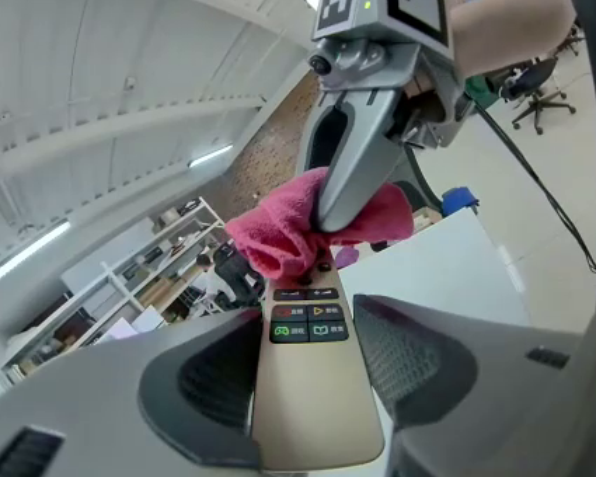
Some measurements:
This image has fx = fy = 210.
depth at the spot at pixel <246, 27>: 1.8 m
3D distance between the spot at pixel <136, 28> and the spot at pixel <288, 4>: 1.9 m
the spot at pixel <184, 307> camera range: 3.3 m
the spot at pixel <111, 146> z-depth: 1.9 m
the spot at pixel <288, 4> camera distance: 1.7 m
range to the spot at pixel <281, 55>: 2.9 m
the spot at pixel <136, 28> z distance from camera: 1.0 m
line length the spot at pixel <246, 27> to the spot at pixel <281, 55>: 1.3 m
